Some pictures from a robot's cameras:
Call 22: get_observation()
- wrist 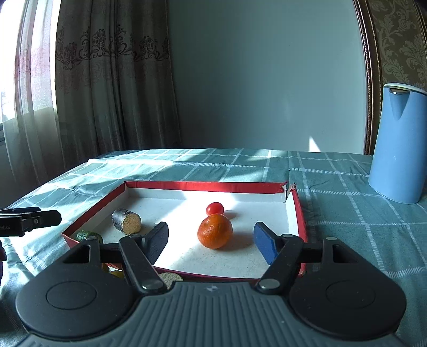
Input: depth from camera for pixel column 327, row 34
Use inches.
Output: about 26.4 inches
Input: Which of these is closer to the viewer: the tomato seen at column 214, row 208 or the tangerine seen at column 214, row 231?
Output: the tangerine
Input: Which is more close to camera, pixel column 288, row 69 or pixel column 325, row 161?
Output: pixel column 325, row 161
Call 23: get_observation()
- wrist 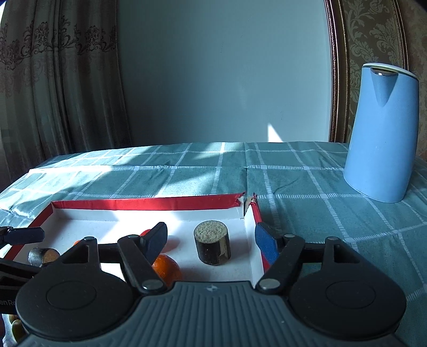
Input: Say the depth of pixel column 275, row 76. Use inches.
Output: about 31.9 inches
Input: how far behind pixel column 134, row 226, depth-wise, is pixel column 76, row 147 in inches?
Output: about 25.6 inches
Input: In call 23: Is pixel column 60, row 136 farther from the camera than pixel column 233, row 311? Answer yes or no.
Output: yes
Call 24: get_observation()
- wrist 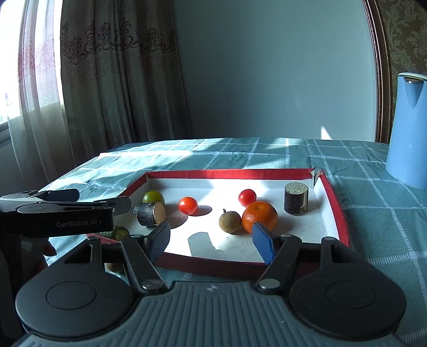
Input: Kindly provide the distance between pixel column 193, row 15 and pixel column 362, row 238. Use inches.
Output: about 58.4 inches
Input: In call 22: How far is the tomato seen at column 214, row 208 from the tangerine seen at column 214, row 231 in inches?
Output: about 2.5 inches
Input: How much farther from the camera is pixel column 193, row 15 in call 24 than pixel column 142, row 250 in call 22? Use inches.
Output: 36.6 inches
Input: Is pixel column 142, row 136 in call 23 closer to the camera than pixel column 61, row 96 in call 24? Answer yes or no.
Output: no
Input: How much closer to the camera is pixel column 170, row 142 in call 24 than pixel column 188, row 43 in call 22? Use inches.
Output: 16.8 inches
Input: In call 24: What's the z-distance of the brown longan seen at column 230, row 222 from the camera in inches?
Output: about 9.2 inches
